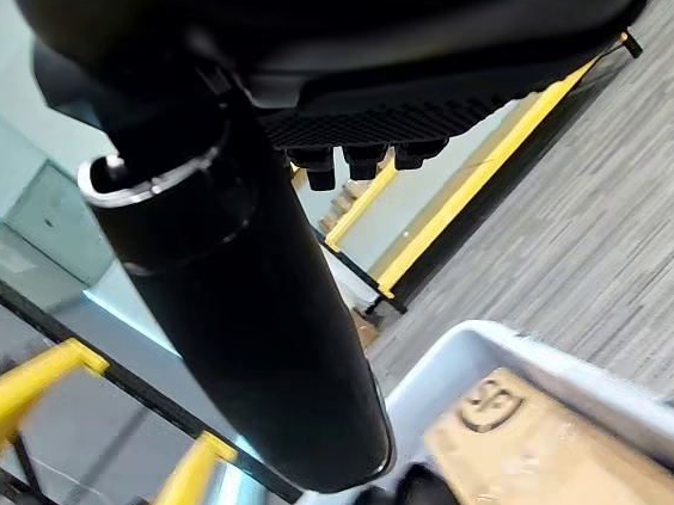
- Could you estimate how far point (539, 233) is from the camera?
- About 4.4 feet
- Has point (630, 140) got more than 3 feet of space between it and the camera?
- Yes
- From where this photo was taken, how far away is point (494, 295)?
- About 4.3 feet
